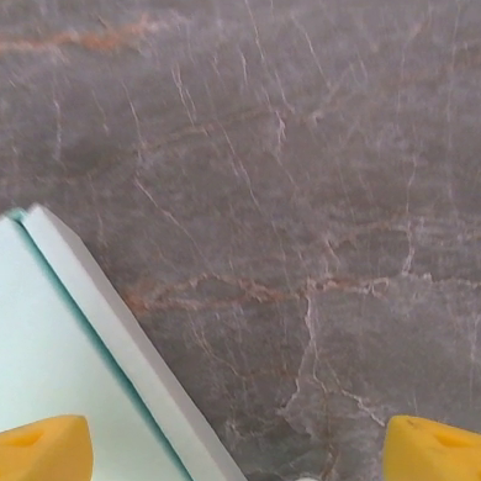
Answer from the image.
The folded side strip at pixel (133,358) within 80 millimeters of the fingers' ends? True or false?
true
